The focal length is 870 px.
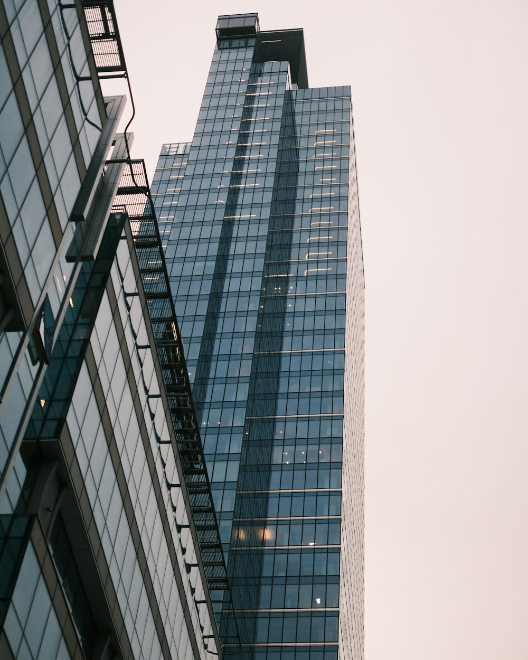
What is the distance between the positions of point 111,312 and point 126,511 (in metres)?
9.77

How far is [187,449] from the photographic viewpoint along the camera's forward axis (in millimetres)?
57750

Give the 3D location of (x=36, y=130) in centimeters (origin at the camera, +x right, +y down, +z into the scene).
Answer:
(-890, -782, 3409)

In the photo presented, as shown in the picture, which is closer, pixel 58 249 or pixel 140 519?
pixel 58 249

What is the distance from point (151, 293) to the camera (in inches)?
2083

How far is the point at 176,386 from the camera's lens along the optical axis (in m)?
53.2

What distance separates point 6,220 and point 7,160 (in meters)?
2.23

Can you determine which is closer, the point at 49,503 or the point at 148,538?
the point at 49,503

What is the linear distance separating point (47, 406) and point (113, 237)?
11.1m

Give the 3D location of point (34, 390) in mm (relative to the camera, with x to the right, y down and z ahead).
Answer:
(-8975, 2380, 34000)

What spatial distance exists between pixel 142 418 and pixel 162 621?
1132cm

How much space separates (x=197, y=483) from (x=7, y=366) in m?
31.3

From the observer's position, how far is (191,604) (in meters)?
54.7

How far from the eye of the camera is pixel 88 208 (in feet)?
131

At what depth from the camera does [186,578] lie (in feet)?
176

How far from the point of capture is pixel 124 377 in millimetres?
43812

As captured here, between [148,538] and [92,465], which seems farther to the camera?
[148,538]

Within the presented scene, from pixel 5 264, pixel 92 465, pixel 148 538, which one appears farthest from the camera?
pixel 148 538

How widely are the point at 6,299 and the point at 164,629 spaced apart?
2395 centimetres

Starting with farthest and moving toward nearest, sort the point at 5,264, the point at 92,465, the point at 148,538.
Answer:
the point at 148,538 > the point at 92,465 > the point at 5,264

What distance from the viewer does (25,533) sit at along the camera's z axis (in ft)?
104

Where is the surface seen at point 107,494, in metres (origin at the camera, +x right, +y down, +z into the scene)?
(-7.20, 7.59, 40.22)

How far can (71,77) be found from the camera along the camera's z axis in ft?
125
